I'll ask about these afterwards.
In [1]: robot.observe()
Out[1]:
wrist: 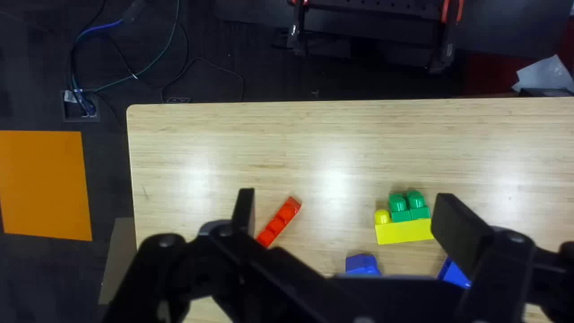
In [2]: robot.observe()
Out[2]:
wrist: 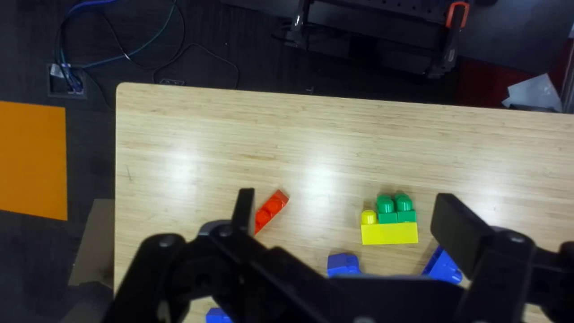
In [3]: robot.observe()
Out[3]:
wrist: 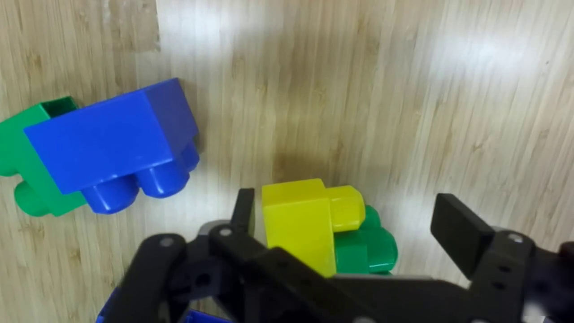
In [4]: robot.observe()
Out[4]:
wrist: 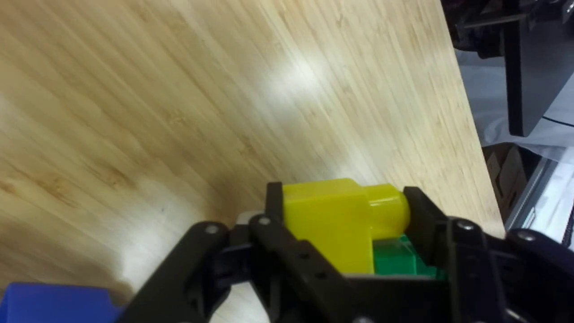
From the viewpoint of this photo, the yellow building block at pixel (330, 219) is 14 centimeters away.
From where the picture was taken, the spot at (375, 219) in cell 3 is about 20 centimeters away.
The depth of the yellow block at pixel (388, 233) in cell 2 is 58 centimeters.
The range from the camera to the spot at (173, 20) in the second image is 153 centimeters.
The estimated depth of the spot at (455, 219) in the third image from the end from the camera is 14 centimeters.
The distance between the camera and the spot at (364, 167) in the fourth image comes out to 24 centimeters.
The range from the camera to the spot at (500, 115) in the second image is 58 centimeters.
